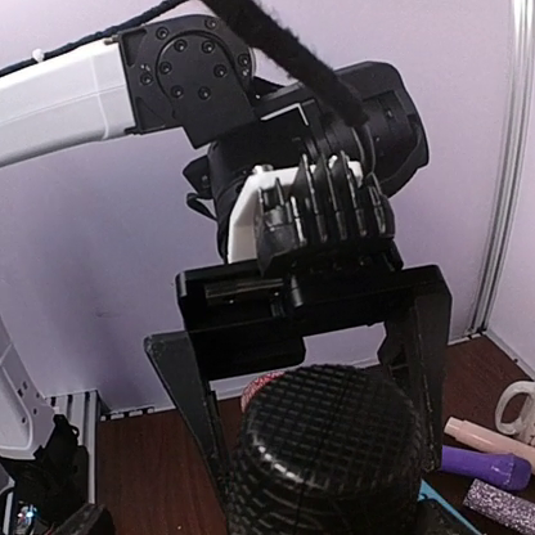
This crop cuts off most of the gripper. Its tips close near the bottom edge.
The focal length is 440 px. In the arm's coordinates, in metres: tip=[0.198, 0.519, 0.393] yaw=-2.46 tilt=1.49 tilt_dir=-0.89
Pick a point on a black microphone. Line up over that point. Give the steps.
Black microphone: pixel (326, 475)
Spot straight below the gripper: (260, 529)
Error right in the image ≈ 0.012 m
Error up in the image ≈ -0.006 m (measured parallel to the ground, though from here the point appears above the landing spot)
Image right, in the arm's axes = (cos(yaw), sin(yaw)) = (cos(-2.46), sin(-2.46)) = (-0.777, -0.630)
Image up, in the arm's axes = (-sin(yaw), cos(yaw)) = (0.630, -0.777)
Move = error right · image right + error up · image up = 0.012 · (-0.777, -0.630) + (-0.006) · (0.630, -0.777) = (-0.013, -0.003) m
Target = tip + move = (0.198, 0.519) + (-0.013, -0.003) = (0.185, 0.516) m
Length of the move = √((-0.013)² + (-0.003)²) = 0.013 m
Lined up before moving (within 0.02 m)? 0.013 < 0.02, so yes
